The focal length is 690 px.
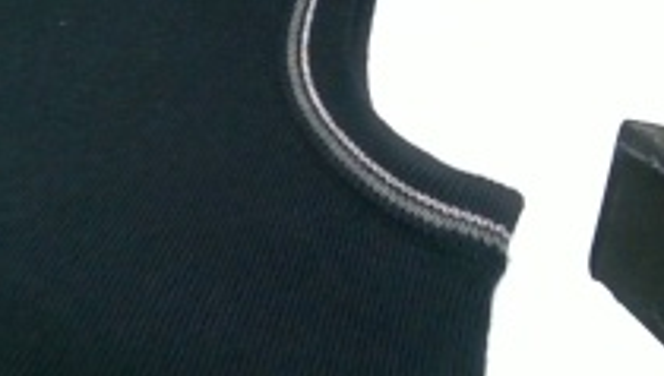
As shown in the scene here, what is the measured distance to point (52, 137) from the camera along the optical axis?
0.186 meters

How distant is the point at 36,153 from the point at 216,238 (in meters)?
0.058

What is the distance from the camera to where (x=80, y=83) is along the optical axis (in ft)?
0.670

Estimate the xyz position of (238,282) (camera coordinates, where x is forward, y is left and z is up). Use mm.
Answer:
(164, 22, -22)

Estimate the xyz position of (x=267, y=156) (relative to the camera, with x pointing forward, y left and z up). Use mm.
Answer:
(194, 19, 9)

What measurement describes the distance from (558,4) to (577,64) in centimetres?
4.4

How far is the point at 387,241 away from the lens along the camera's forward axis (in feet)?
0.591

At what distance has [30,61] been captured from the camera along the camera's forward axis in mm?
207

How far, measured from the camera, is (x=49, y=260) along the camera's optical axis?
0.158m

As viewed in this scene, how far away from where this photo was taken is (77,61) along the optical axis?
211 millimetres

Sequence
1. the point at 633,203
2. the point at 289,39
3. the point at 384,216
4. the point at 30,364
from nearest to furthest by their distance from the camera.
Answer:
the point at 633,203, the point at 30,364, the point at 384,216, the point at 289,39

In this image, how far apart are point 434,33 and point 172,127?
0.120 meters

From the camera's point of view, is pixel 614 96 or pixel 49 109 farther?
pixel 614 96

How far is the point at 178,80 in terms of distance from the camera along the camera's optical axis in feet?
0.696

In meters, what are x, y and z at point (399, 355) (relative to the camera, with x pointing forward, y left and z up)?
(0.159, -0.014, -0.036)

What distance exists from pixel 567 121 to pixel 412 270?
98 millimetres

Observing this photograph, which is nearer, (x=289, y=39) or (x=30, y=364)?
(x=30, y=364)

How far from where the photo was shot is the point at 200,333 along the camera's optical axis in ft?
0.503

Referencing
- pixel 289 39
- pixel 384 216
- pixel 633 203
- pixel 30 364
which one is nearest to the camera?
pixel 633 203

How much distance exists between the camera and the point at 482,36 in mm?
273

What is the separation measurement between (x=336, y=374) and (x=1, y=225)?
0.088 m

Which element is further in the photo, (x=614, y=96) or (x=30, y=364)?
(x=614, y=96)
